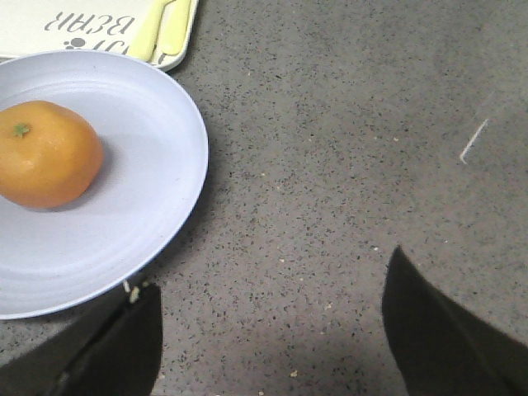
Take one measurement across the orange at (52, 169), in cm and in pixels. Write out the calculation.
Actual size: about 7.2 cm
Endpoints: (52, 102), (52, 207)
Size in the image = 207 - 102 = 105 px
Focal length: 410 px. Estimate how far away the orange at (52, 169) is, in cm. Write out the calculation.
Distance = focal length * actual size / size in the image = 410 * 7.2 / 105 = 28.1 cm
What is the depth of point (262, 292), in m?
0.273
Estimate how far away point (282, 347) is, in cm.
25.5
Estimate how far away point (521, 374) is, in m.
0.064
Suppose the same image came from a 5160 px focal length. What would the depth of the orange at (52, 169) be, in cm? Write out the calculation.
Distance = focal length * actual size / size in the image = 5160 * 7.2 / 105 = 353.8 cm
